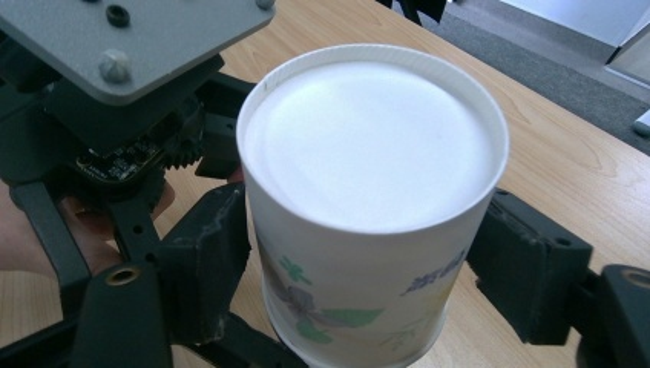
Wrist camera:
How far are the spot at pixel (x=189, y=157) and the spot at pixel (x=506, y=351) from each other?
A. 0.217m B. 0.112m
A.
What is the distance between the camera and the spot at pixel (x=189, y=157)?
A. 0.474m B. 0.260m C. 0.143m D. 0.078m
C.
How far does the spot at pixel (x=253, y=301) lie from the point of view of this shot?
A. 0.391m B. 0.229m
B.
In this photo, does the spot at pixel (x=506, y=351) lie less than 0.1m from the point the shot was taken from?
A. No B. Yes
A.
Which object has the greater depth, the spot at pixel (x=607, y=74) or the spot at pixel (x=138, y=189)?
A. the spot at pixel (x=607, y=74) B. the spot at pixel (x=138, y=189)
A.
Guess how far the spot at pixel (x=610, y=94) is from the lens.
A. 0.745m B. 1.310m C. 0.241m D. 0.424m
B.
Please estimate how far the spot at pixel (x=607, y=74) lies from the spot at pixel (x=138, y=189).
A. 4.470m B. 2.843m C. 1.808m
C.
If I'm looking through this camera, how far away is the spot at pixel (x=430, y=29)?
A. 1.628m B. 0.779m C. 1.126m
A.
